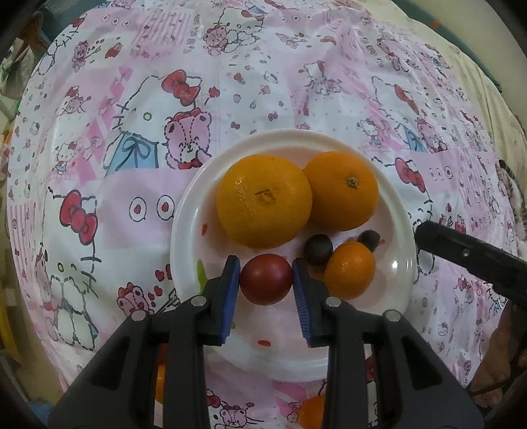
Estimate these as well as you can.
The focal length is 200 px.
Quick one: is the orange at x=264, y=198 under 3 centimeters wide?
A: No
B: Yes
A: No
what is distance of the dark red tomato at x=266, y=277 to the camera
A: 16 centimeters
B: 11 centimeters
B: 11 centimeters
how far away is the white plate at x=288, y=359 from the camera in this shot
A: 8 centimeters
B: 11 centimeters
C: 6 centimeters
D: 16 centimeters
B: 11 centimeters
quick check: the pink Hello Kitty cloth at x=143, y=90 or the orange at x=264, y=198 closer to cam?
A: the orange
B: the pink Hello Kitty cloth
A: the orange
